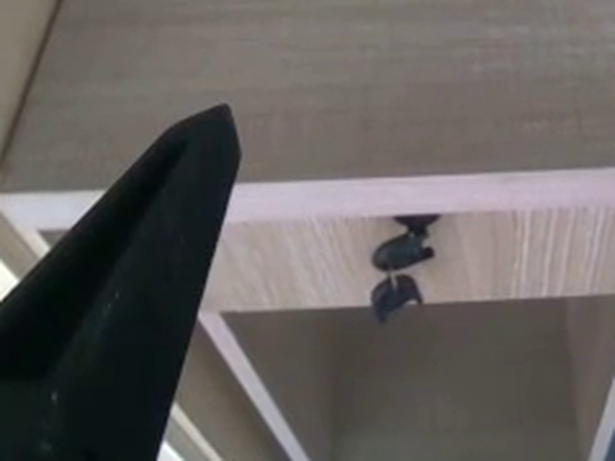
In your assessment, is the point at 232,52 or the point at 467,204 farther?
the point at 232,52

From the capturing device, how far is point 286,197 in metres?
0.373

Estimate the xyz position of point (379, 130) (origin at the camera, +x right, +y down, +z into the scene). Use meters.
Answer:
(0.032, -0.044, 0.375)

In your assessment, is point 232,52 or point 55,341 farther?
point 232,52

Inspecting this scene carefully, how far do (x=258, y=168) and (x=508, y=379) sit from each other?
0.592m

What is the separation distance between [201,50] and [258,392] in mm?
316

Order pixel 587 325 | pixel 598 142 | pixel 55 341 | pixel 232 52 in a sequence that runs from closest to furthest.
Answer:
pixel 55 341
pixel 598 142
pixel 232 52
pixel 587 325

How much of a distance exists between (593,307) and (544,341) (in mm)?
197

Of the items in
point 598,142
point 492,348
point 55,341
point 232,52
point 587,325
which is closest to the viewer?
point 55,341

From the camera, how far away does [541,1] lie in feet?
1.315

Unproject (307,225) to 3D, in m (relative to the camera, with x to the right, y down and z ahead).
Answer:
(0.001, -0.002, 0.411)

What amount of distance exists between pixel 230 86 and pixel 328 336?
527 mm

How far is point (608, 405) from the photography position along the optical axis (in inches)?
26.44

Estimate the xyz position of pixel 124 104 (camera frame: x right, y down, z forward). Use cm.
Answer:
(-8.1, -5.8, 40.5)

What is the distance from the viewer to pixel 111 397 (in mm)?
93

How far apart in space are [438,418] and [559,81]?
572 mm

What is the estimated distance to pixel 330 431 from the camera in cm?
88.8

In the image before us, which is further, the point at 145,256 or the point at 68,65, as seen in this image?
the point at 68,65

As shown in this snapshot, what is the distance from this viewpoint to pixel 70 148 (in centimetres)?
39.7

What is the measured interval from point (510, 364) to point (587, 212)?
1.772 feet

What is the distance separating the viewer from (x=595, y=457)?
774mm

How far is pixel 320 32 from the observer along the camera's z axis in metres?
0.410

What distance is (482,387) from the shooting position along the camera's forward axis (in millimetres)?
887
